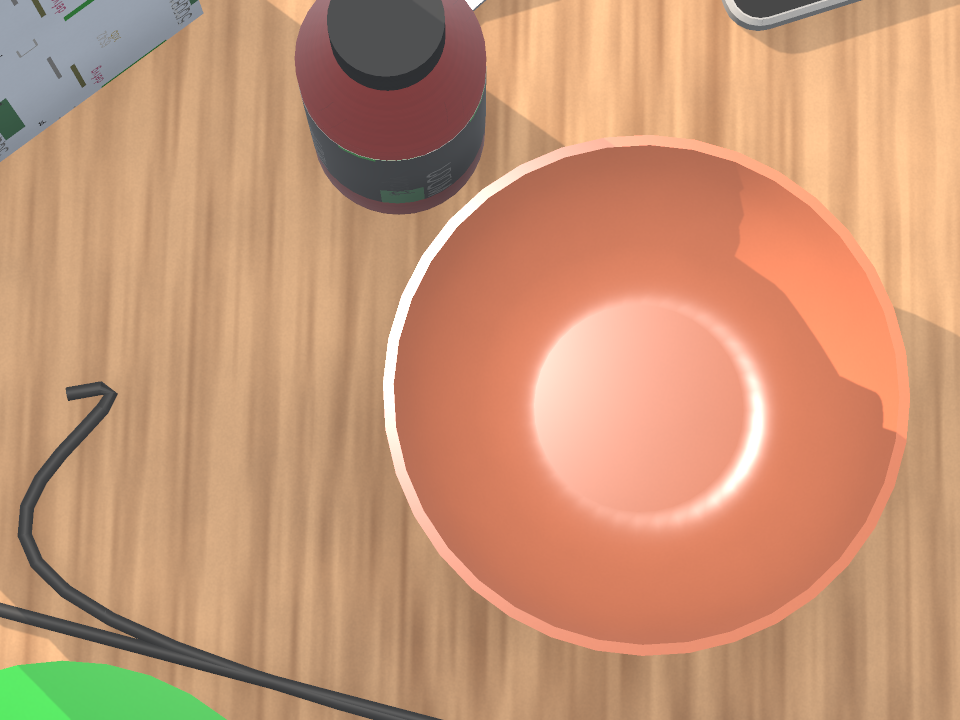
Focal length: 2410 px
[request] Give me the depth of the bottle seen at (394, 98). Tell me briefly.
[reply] Estimated at 24.7 inches.
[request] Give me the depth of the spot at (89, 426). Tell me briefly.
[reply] Estimated at 27.6 inches.
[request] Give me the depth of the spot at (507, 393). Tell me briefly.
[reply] Estimated at 27.6 inches.
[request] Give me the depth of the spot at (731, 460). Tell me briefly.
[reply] Estimated at 27.5 inches.
